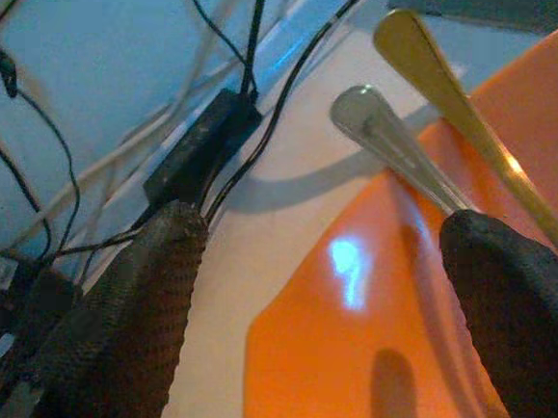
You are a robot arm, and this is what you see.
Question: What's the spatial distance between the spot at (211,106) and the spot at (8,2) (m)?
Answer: 0.180

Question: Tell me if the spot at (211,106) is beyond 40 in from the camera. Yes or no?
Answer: No

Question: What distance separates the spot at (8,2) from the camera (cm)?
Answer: 31.2

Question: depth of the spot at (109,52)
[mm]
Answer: 360

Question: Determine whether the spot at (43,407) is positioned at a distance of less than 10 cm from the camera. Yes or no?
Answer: Yes

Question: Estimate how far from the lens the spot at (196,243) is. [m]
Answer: 0.093

